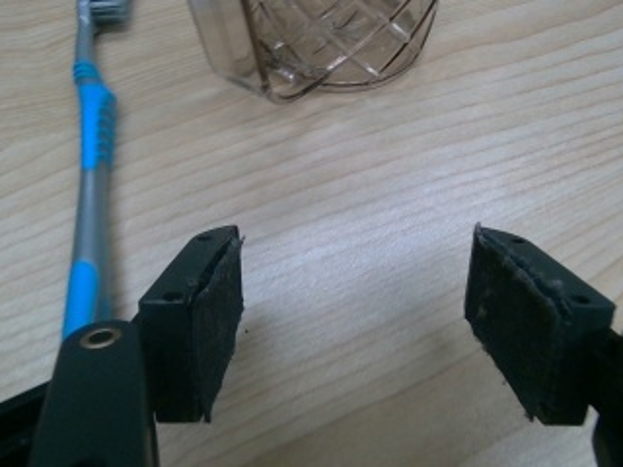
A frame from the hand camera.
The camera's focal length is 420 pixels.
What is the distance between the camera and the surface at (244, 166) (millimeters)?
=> 139 mm
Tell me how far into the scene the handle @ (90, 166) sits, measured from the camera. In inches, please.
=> 4.9 in
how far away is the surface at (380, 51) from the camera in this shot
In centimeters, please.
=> 14.5 cm
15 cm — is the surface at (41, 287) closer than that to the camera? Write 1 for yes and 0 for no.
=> 1
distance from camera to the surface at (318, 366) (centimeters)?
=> 10.8 cm
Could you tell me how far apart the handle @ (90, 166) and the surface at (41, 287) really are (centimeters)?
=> 3.7 cm
